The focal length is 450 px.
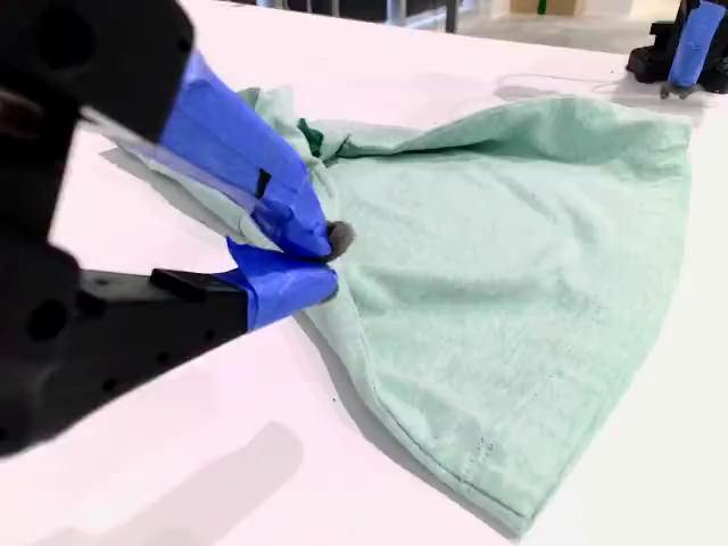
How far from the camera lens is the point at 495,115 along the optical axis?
0.190m

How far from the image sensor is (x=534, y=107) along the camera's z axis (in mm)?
186

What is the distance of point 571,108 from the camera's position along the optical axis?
7.26 inches

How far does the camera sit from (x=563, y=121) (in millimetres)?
187
